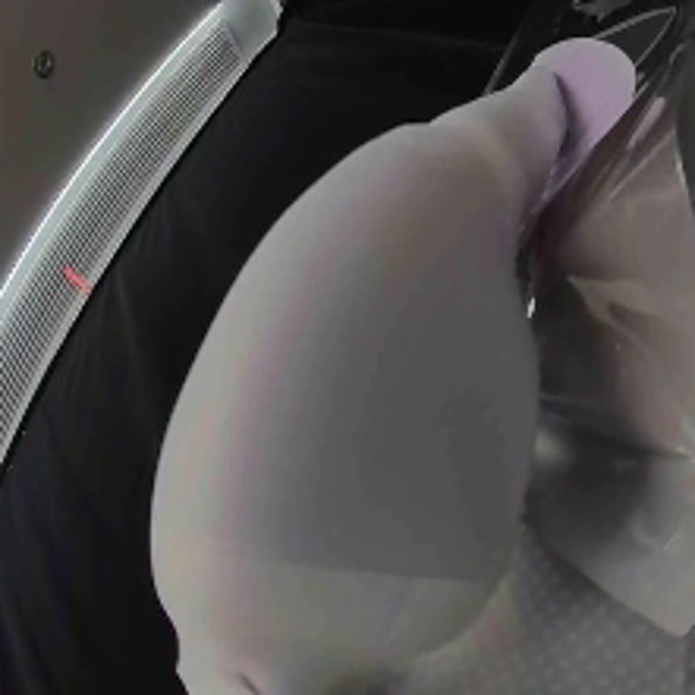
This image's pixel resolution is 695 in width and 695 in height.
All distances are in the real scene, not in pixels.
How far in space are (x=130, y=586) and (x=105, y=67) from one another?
3.242ft

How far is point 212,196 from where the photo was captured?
3.483 ft

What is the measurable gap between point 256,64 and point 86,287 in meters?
0.758

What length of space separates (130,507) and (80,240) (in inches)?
26.56

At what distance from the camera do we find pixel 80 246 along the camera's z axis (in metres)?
1.135

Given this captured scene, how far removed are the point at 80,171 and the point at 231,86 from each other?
513 millimetres

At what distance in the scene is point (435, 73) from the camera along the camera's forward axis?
0.860 metres

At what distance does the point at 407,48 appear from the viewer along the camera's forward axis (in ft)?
3.089

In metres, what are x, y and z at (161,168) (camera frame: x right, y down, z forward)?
(-0.581, -0.394, 1.219)

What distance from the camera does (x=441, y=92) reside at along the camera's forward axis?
82.7cm

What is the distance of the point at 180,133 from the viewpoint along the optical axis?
1218 mm

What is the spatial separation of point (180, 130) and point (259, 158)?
1.223 ft

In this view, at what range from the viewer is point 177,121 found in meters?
1.202

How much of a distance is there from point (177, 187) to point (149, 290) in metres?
0.287

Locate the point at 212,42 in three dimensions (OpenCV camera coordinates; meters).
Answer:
(-0.452, -0.702, 1.153)

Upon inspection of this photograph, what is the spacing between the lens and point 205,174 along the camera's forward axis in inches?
44.15

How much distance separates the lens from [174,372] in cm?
86.9

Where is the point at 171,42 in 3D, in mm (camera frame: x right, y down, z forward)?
(-553, -656, 1080)
